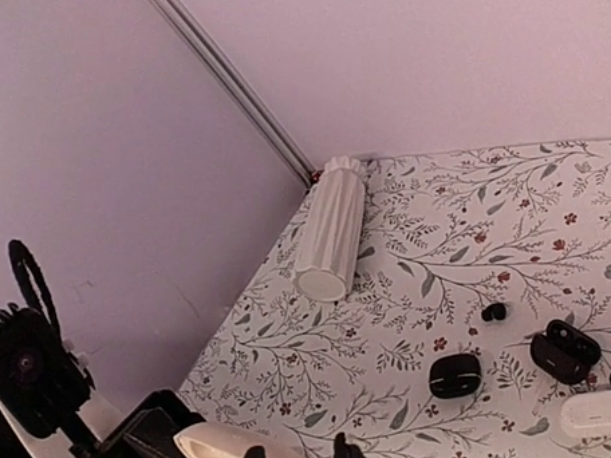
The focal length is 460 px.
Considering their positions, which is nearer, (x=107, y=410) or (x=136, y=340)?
(x=107, y=410)

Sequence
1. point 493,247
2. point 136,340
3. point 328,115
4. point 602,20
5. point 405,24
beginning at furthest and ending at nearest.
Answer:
1. point 328,115
2. point 136,340
3. point 405,24
4. point 493,247
5. point 602,20

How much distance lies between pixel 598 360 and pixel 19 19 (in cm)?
86.6

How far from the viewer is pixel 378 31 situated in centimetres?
59.1

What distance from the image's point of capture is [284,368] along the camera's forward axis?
589 mm

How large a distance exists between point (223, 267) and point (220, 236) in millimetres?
57

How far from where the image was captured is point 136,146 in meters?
0.716

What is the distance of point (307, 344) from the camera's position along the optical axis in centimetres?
59.8

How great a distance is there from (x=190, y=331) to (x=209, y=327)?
0.128ft

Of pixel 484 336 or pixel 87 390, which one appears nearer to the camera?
pixel 87 390

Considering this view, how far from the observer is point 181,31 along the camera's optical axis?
755 mm

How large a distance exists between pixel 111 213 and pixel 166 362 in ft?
0.902

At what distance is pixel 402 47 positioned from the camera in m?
0.592

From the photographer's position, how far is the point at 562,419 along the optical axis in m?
0.320

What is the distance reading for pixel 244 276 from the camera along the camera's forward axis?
86.5 cm

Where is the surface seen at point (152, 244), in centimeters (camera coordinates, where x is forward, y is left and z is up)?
(73.8, 25.7, -2.6)

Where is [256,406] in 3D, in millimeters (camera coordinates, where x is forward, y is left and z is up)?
(568, 64, -233)

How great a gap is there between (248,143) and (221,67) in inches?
6.17

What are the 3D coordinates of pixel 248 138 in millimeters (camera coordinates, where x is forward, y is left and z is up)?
(868, 110, 175)

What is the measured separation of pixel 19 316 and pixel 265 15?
640mm

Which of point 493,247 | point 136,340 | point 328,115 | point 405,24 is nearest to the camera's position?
point 493,247

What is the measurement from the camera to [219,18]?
723 millimetres
